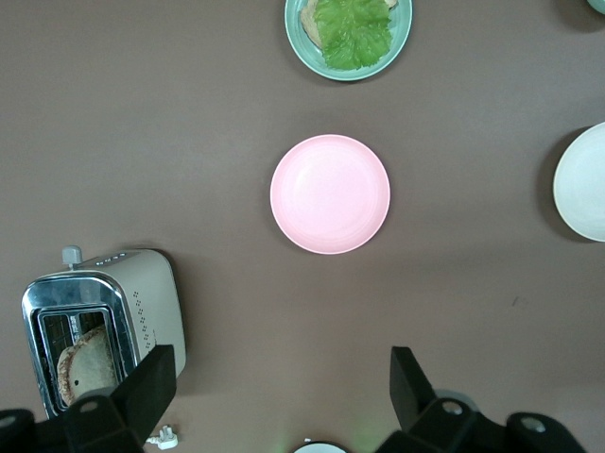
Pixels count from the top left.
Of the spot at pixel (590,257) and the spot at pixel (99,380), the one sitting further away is the spot at pixel (590,257).
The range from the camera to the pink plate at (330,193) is 63.3 cm.
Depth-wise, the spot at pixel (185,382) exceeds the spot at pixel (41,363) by 18.4 cm.
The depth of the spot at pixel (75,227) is 66.5 cm.
